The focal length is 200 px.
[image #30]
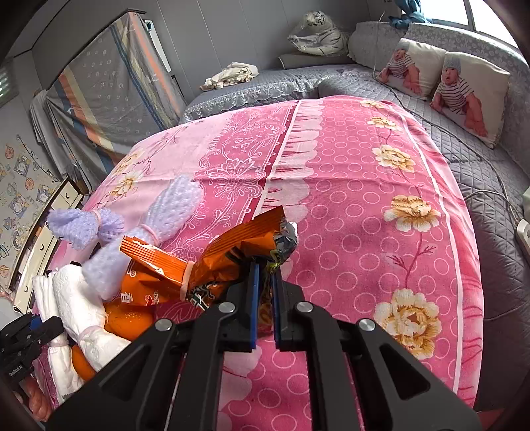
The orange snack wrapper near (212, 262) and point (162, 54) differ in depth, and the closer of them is the orange snack wrapper near (212, 262).
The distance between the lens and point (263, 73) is 154.2cm.
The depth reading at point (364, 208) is 15.4cm.
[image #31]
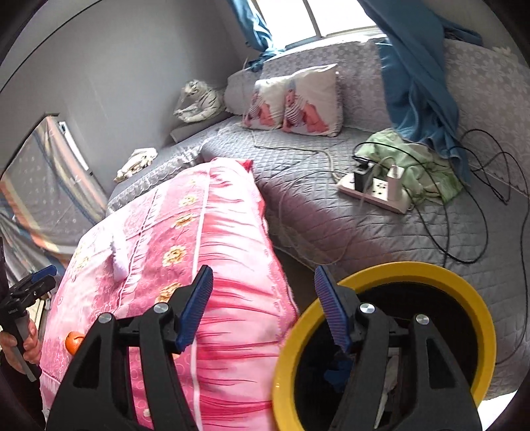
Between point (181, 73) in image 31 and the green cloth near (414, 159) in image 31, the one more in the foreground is the green cloth near (414, 159) in image 31.
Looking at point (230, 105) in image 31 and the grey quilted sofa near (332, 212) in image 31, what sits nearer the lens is the grey quilted sofa near (332, 212) in image 31.
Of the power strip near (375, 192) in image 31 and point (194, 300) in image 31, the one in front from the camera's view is point (194, 300) in image 31.
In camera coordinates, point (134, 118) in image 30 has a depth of 151.3cm.
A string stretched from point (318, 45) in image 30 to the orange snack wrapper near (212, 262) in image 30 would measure 211.3cm.
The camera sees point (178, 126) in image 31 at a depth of 213.6cm.
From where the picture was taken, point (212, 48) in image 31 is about 184.4cm away.
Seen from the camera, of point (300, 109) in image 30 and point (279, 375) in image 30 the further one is point (300, 109) in image 30.
